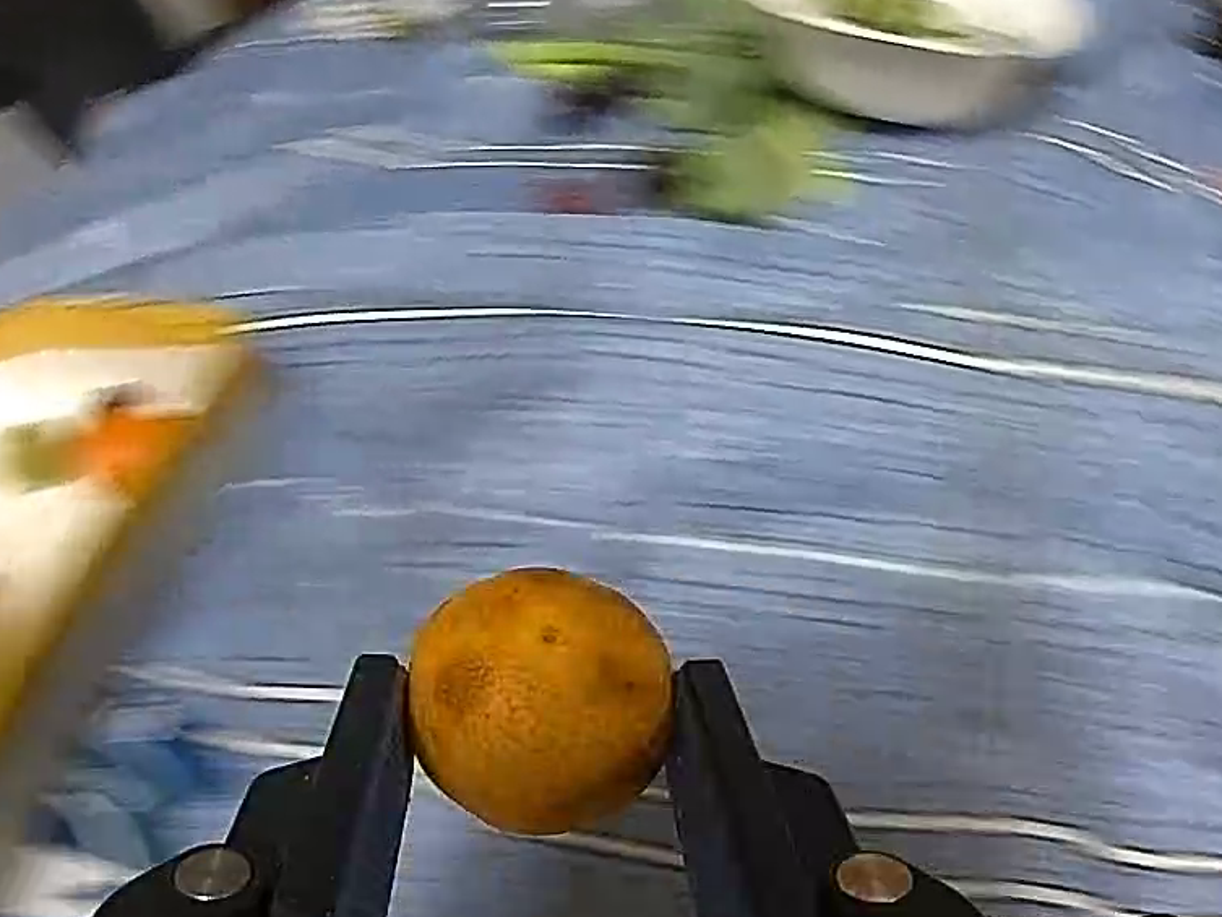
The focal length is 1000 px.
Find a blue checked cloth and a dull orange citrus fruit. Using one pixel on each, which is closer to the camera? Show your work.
Blue checked cloth: at (1032, 525), depth ≈ 23.5 cm
Dull orange citrus fruit: at (541, 703), depth ≈ 10.5 cm
Comparison: 10.5 < 23.5
Answer: dull orange citrus fruit
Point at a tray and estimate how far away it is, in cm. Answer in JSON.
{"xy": [90, 327], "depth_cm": 33.8}
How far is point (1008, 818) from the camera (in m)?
0.18
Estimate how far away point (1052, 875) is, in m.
0.17
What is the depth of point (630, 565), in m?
0.26
